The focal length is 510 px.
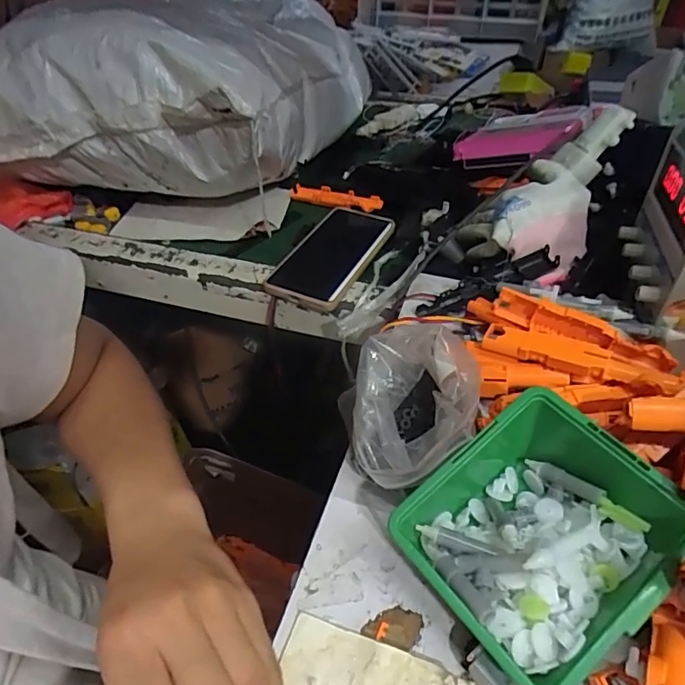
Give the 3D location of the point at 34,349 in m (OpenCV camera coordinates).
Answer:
(-0.176, 0.004, 0.294)

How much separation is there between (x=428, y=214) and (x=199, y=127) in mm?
269

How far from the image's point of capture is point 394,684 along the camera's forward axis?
0.261m

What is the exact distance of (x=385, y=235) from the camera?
0.563 m

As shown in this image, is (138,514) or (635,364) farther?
(635,364)

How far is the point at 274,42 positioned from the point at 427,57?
19.89 inches

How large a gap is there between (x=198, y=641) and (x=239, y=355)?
2.731ft

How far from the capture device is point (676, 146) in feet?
1.241

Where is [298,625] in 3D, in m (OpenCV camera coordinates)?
(-0.024, 0.157, 0.285)

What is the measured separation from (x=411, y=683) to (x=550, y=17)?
2568mm

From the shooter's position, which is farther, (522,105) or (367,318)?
(522,105)

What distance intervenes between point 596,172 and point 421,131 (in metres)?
0.345

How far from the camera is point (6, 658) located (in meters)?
0.288

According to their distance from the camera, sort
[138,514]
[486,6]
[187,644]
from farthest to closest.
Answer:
[486,6] → [138,514] → [187,644]

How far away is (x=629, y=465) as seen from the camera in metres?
0.274

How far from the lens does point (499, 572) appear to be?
26.5 cm

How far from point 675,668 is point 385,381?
0.195 metres

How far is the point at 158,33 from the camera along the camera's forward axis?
479 millimetres

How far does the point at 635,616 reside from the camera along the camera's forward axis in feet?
0.772

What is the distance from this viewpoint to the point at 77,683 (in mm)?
327

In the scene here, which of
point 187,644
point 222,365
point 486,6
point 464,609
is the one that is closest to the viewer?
point 187,644

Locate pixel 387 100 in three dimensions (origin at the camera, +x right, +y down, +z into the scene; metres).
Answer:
(0.078, -0.420, 0.893)

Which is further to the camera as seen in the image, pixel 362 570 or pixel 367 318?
pixel 367 318
